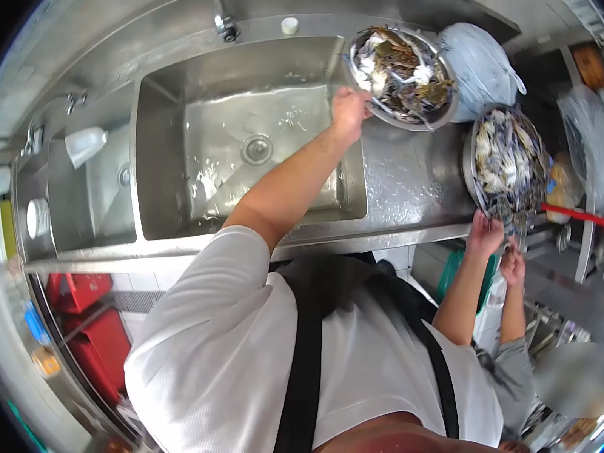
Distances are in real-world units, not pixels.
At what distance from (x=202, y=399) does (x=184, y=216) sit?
793 mm

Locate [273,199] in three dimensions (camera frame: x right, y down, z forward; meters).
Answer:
(-0.041, -0.039, 0.331)

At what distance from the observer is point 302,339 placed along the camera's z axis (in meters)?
0.177

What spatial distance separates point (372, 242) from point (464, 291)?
24.0cm

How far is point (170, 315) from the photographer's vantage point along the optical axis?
157 millimetres

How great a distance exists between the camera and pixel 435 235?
1.760ft

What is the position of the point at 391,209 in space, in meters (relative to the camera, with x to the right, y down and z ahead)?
(0.217, -0.041, 0.537)

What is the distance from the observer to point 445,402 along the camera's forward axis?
14.1 cm

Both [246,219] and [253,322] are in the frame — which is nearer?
[253,322]

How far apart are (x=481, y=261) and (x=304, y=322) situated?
0.435 m

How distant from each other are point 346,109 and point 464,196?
0.441 metres

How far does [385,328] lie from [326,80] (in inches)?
30.72

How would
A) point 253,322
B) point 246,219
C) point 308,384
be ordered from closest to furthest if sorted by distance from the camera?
point 308,384 → point 253,322 → point 246,219

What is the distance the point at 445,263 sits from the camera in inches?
40.14

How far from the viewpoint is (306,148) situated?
37.0 centimetres

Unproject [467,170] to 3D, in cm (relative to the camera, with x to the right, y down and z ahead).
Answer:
(42.1, -14.6, 47.1)

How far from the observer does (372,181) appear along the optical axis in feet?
1.740

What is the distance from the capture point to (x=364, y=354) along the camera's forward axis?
0.594 ft

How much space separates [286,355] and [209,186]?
794 millimetres

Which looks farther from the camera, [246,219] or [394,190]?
[394,190]

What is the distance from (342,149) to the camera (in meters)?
0.390

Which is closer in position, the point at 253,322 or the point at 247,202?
the point at 253,322

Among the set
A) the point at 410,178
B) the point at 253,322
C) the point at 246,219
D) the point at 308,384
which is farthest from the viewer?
the point at 410,178
